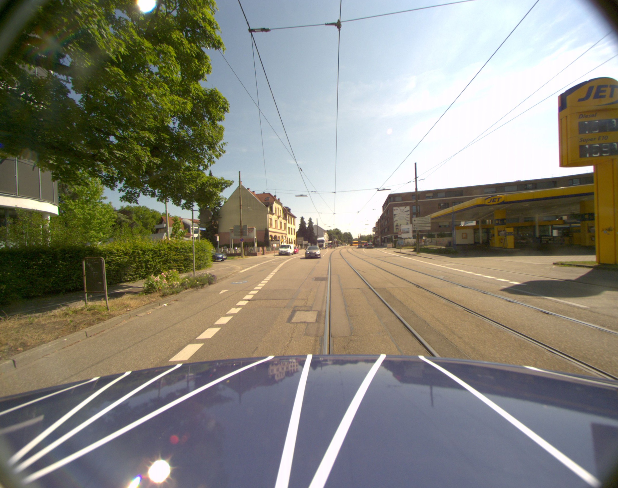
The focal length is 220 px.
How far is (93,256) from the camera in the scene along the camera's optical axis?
8.21m

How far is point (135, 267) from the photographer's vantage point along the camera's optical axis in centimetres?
991

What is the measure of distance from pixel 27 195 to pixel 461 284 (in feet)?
74.3

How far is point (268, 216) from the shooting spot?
48.9 metres

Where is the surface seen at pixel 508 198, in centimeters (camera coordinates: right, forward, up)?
(1865, 2037, 453)

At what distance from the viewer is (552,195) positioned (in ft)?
62.2

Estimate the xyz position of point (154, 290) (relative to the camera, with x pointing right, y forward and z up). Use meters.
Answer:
(-4.64, 6.46, -1.30)

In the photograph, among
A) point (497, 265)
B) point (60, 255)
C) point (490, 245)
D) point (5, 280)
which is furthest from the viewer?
point (490, 245)

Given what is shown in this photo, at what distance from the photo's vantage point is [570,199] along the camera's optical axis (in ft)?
67.7

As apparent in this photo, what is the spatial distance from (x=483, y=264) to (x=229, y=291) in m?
15.3

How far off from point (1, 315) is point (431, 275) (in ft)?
48.4

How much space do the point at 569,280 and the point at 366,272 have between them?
7.59m

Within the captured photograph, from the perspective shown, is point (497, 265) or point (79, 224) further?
point (79, 224)

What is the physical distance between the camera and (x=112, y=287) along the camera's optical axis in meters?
9.09

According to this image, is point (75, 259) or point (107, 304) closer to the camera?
point (107, 304)

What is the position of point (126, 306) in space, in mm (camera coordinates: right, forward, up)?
(-5284, 6252, -1728)

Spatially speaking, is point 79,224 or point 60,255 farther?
point 79,224

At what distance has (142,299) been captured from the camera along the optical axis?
6.45 m

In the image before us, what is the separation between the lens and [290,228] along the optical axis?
68.6 metres

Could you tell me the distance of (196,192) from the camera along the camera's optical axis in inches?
326

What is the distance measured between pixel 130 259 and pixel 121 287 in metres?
1.24

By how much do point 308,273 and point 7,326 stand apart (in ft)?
32.8

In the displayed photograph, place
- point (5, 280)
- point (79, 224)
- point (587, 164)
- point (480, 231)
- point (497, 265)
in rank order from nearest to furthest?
1. point (5, 280)
2. point (587, 164)
3. point (497, 265)
4. point (79, 224)
5. point (480, 231)
